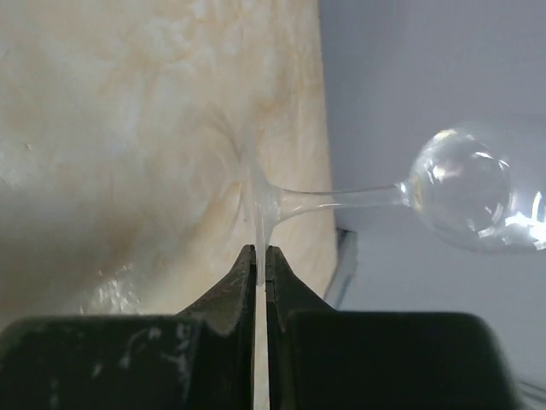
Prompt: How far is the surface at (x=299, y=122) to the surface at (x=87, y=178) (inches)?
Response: Around 6.2 inches, point to point.

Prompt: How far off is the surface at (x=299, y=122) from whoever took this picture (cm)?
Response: Maybe 23.0 centimeters.

